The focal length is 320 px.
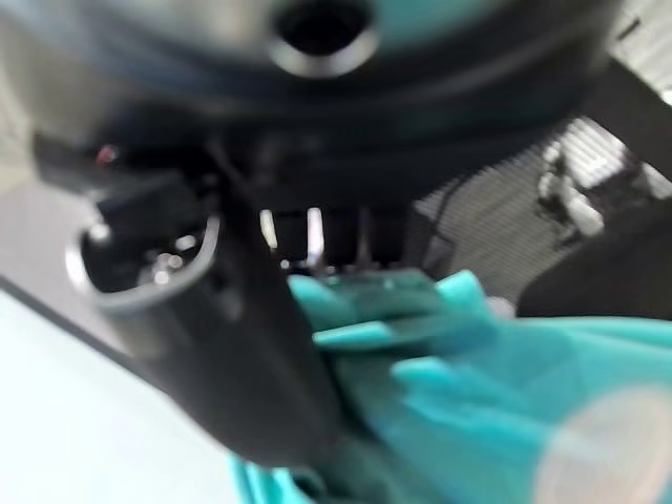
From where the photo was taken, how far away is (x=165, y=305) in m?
0.046

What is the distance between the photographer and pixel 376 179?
0.061 meters

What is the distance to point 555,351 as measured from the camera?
0.093m

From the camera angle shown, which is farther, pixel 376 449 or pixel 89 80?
pixel 376 449

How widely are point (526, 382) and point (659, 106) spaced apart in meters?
0.278

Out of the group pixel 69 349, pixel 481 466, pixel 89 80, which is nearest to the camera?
pixel 89 80

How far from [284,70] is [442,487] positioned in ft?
0.327

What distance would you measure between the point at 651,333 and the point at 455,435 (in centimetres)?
7.9

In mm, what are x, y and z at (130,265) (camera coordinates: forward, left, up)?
(56, 36, 0)

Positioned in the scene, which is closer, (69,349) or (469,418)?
(469,418)

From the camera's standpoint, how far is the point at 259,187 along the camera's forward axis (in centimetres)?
6.4

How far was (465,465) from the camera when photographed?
8.4 cm

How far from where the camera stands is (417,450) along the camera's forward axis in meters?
0.084

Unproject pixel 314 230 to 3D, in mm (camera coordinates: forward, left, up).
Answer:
(127, 8, 13)

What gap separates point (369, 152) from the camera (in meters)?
0.055

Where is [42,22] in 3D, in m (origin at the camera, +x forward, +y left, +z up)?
(0.038, 0.036, 0.030)

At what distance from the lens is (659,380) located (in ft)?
0.292

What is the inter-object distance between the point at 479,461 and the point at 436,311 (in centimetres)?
4.0

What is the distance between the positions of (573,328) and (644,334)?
25 mm

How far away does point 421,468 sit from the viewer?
0.274 feet

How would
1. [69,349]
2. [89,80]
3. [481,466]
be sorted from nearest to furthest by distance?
[89,80] → [481,466] → [69,349]

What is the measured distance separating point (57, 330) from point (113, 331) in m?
0.245

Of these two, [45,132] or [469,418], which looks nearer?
[45,132]
